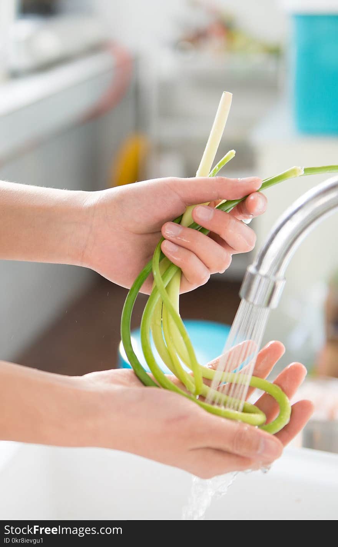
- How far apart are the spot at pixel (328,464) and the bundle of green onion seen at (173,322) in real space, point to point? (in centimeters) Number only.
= 22
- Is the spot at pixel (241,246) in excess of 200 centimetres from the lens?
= no
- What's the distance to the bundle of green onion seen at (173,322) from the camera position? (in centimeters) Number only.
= 80
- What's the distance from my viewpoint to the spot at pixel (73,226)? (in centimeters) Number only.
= 88
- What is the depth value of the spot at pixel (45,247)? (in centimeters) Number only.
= 89
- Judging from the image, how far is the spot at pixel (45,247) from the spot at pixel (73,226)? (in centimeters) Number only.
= 3
